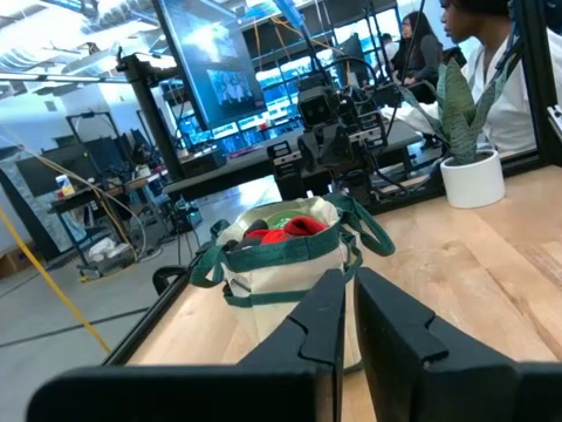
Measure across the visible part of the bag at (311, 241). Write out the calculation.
Physical size ≈ 15.9 cm
Edges: (224, 290), (366, 211)
Size in the image = √((366 - 224)² + (290 - 211)²) = 162 px
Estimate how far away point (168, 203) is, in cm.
470.3
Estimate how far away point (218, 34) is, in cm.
125.9
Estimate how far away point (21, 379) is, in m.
2.500
